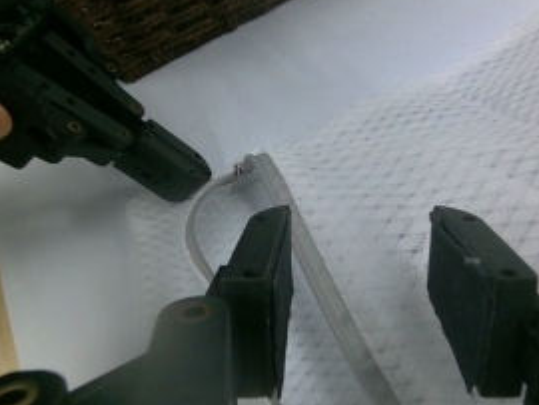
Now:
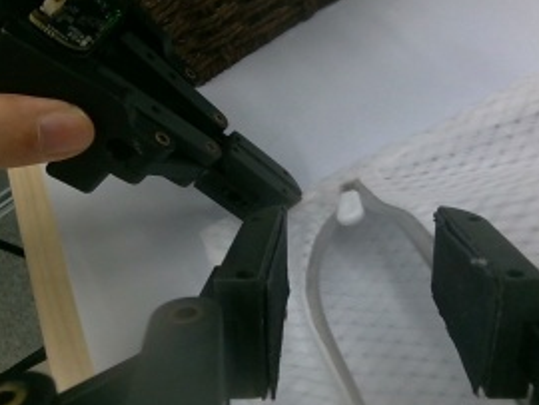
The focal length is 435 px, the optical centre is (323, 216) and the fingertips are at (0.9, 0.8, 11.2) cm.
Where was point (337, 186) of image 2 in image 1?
[239, 167]
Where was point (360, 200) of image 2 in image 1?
[253, 181]
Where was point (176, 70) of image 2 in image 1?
[97, 65]
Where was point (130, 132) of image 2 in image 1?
[44, 121]
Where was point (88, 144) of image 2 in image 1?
[7, 131]
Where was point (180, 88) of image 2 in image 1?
[99, 82]
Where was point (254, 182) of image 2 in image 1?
[164, 164]
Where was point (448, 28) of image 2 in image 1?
[341, 46]
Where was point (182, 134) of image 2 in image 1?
[95, 123]
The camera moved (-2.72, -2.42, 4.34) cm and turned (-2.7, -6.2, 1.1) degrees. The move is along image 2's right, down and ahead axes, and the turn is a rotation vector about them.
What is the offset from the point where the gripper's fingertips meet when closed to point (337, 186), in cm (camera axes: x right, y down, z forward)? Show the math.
In image 1: (239, 167)
Lens distortion: small
Corrected for the turn = (239, 167) rotated by (2.7, 6.2, -1.1) degrees = (286, 148)
Shift in x = 286 - 337 = -51 px
Pixels from centre = 286 - 323 = -37 px
Depth = (focal length · move right - pixels from centre · move ahead) / shift = (435 · (-2.72) - (-37) · 4.34) / (-51) = (-1183.2 - (-160.58)) / (-51) = -1022.62 / (-51) = 20.1 cm
Right of the camera = (x - centre x) · depth / focal length = (337 - 323) · 20.1 / 435 = 0.6 cm
Down from the camera = (y - centre y) · depth / focal length = (186 - 216) · 20.1 / 435 = -1.4 cm
From the fingertips = (right, down, depth) - fingertips = (0.6, -1.4, 20.1) - (0.9, 0.8, 11.2) = (-0.3, -2.2, 8.9) cm
Would closing now pinch that exact spot? no
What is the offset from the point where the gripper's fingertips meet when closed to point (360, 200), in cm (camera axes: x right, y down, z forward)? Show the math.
In image 1: (253, 181)
Lens distortion: small
Corrected for the turn = (253, 181) rotated by (2.7, 6.2, -1.1) degrees = (300, 162)
Shift in x = 300 - 360 = -60 px
Pixels from centre = 300 - 323 = -23 px
Depth = (focal length · move right - pixels from centre · move ahead) / shift = (435 · (-2.72) - (-23) · 4.34) / (-60) = (-1183.2 - (-99.82)) / (-60) = -1083.38 / (-60) = 18.1 cm
Right of the camera = (x - centre x) · depth / focal length = (360 - 323) · 18.1 / 435 = 1.5 cm
Down from the camera = (y - centre y) · depth / focal length = (200 - 216) · 18.1 / 435 = -0.7 cm
From the fingertips = (right, down, depth) - fingertips = (1.5, -0.7, 18.1) - (0.9, 0.8, 11.2) = (0.6, -1.5, 6.9) cm
Would closing now pinch that exact spot? no
